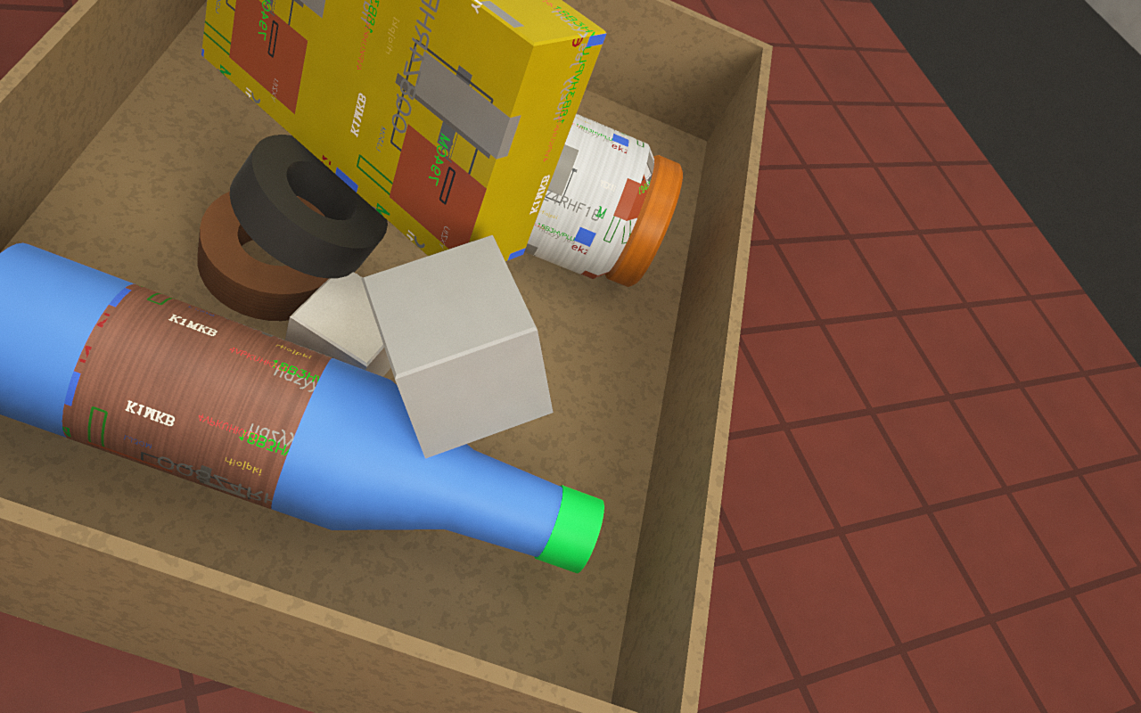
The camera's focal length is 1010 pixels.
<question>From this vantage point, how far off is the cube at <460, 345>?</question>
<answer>Around 333 mm.</answer>
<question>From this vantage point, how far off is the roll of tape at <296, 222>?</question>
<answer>Around 388 mm.</answer>
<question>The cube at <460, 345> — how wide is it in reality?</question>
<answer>Around 49 mm.</answer>
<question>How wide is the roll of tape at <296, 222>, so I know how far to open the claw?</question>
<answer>Around 58 mm.</answer>
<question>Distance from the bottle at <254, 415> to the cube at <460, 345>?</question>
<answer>Around 77 mm.</answer>
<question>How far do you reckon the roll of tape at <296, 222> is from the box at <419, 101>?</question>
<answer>Around 68 mm.</answer>
